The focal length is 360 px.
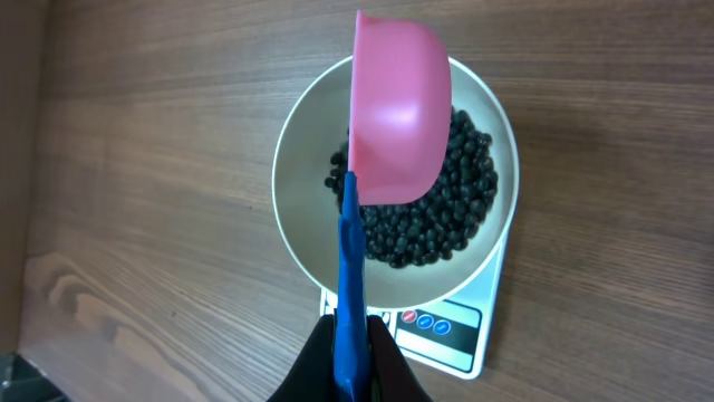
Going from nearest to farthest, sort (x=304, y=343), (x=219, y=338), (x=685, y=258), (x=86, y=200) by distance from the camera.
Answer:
(x=685, y=258) → (x=304, y=343) → (x=219, y=338) → (x=86, y=200)

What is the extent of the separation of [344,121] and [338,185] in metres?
0.053

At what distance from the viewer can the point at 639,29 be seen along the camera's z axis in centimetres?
24.7

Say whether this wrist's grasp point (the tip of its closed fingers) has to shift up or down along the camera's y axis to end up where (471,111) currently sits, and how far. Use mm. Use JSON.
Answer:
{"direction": "up", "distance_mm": 95}

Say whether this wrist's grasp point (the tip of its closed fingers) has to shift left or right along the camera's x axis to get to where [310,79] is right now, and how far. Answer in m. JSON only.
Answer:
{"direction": "left", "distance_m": 0.044}

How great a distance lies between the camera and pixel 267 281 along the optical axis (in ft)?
1.329

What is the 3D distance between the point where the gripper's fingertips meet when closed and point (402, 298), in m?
0.145

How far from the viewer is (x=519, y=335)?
0.282 meters

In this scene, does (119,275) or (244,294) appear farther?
(119,275)

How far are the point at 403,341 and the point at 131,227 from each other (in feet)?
1.443

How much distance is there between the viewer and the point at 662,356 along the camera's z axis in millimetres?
240

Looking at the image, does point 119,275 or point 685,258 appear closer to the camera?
point 685,258

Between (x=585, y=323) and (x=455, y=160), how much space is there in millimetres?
154

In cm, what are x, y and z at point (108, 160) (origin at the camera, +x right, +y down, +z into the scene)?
(-38.3, -6.3, 56.1)

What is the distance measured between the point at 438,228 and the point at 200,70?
378mm

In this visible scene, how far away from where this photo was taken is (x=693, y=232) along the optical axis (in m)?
0.233

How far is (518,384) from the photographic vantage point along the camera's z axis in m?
0.282

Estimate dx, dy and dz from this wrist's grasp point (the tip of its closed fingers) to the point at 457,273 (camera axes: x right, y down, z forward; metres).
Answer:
(0.065, 0.010, 0.129)

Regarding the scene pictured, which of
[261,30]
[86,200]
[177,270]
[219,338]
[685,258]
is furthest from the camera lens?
[86,200]

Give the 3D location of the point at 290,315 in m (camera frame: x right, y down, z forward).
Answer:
(-0.067, 0.124, 0.389)

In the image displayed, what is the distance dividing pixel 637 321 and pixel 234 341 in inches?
15.44

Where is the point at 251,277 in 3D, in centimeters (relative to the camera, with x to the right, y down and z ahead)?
(-11.7, 8.9, 41.6)

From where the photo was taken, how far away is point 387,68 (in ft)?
0.411

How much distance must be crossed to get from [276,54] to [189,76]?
0.483 feet

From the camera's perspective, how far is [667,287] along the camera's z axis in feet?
0.784

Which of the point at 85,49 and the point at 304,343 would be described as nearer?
the point at 304,343

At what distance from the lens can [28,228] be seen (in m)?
0.694
